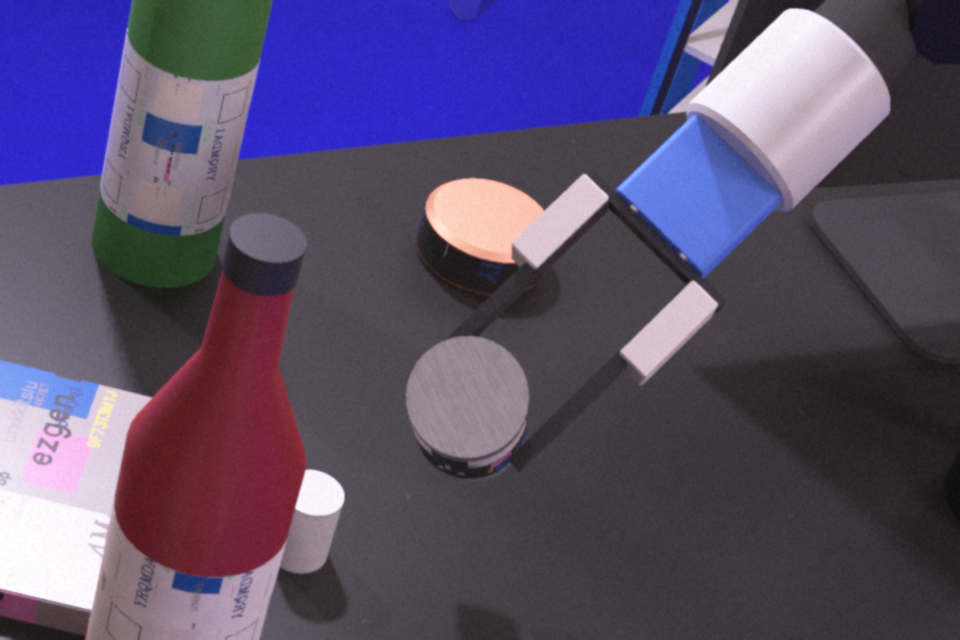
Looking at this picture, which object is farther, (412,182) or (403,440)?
(412,182)

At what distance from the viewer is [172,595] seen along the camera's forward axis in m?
0.847

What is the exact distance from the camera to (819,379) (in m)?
1.306

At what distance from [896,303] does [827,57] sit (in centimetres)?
42.6

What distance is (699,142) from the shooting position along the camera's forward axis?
1.000 metres

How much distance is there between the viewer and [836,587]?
1.159 meters

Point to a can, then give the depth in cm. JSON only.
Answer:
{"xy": [474, 232], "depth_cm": 127.3}

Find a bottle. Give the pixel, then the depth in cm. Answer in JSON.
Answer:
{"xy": [211, 465], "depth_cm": 81.1}

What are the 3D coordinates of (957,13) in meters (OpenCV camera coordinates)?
(0.237, -0.152, 1.005)

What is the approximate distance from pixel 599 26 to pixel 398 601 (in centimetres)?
252.2

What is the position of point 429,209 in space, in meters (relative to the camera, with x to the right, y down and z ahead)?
(-0.032, -0.070, 1.284)

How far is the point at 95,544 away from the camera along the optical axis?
1.016 meters

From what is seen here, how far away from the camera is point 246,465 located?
81.5 centimetres

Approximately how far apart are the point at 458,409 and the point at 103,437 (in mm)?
249

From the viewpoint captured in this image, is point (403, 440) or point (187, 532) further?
point (403, 440)

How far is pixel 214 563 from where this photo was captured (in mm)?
835

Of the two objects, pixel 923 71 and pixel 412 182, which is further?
pixel 412 182

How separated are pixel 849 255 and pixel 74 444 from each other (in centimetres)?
59.3

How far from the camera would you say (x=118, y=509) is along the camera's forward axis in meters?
0.848
